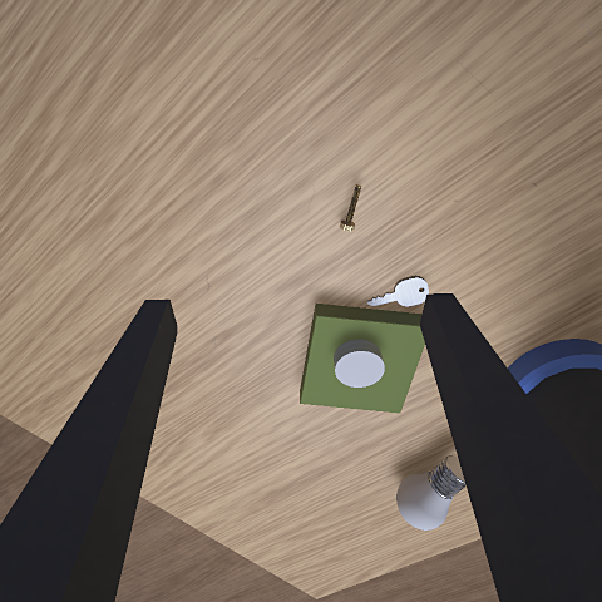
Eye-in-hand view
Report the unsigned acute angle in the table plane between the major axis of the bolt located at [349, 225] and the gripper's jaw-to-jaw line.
78 deg.
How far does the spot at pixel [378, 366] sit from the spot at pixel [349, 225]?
10.7 centimetres.
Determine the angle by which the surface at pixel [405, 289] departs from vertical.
89 deg.
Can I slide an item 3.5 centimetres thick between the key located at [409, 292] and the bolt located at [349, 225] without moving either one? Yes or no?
Yes.
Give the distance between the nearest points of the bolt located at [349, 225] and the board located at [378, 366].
6.4 centimetres.
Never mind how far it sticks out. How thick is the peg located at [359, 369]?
3.5 centimetres.
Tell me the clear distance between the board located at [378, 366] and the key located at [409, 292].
0.4 centimetres.
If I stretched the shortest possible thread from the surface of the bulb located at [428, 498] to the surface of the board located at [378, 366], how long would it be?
7.0 centimetres.
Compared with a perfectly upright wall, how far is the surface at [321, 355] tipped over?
90 deg.
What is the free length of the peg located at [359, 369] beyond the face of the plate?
1.3 centimetres.
